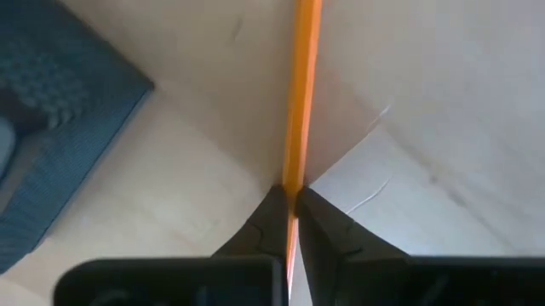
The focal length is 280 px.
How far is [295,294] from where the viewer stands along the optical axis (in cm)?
11.9

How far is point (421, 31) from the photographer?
0.076 meters

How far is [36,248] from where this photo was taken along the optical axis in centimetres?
11.3

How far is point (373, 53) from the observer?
79 millimetres

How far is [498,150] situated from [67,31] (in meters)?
0.139

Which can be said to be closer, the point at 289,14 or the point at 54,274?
the point at 289,14

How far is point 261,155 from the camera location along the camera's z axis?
0.094m

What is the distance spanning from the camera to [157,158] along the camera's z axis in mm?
95

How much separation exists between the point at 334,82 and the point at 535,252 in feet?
0.334

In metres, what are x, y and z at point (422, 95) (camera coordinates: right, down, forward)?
(0.046, -0.017, 0.083)

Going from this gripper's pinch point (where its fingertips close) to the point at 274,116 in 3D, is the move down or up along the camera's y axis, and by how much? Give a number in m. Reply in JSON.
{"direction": "up", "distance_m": 0.030}

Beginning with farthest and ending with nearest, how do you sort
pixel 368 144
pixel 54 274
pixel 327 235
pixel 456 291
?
pixel 54 274, pixel 368 144, pixel 327 235, pixel 456 291

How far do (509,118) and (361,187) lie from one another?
4.9 centimetres

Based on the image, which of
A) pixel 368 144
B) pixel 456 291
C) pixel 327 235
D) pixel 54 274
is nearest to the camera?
pixel 456 291

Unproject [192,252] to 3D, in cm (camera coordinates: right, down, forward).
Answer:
(-3.3, 4.1, 11.3)

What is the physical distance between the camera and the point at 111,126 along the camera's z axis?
0.090 m

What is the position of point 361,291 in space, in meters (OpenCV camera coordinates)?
(0.017, 0.027, 0.052)

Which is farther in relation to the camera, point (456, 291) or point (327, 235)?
point (327, 235)

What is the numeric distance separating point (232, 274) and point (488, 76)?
0.090 metres

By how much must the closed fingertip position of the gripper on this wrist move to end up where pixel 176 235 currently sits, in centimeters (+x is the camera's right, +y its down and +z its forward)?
(-4.8, 1.5, 0.0)

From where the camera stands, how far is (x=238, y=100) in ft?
0.282

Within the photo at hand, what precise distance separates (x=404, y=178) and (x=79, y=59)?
11.1 centimetres

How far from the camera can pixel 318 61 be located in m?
0.081

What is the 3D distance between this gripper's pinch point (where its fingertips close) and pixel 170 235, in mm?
53

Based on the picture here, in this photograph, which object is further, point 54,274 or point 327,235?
point 54,274

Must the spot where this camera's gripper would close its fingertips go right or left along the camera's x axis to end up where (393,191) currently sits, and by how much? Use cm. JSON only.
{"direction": "right", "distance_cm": 3.2}

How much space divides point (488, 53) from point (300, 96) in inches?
2.15
